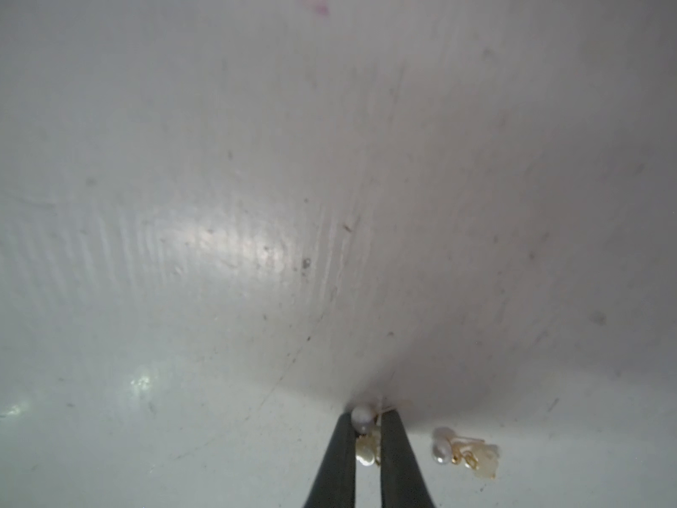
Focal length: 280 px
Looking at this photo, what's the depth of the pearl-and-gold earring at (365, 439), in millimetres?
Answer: Approximately 90 millimetres.
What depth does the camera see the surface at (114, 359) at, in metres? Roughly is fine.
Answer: It's 0.09 metres away.
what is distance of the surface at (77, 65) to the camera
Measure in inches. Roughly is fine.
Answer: Roughly 2 inches from the viewpoint.
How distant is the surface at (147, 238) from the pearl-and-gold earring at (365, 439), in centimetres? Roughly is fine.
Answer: 8 centimetres
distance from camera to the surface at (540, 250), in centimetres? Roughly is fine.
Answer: Approximately 6 centimetres.
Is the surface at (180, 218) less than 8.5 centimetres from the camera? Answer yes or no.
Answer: Yes
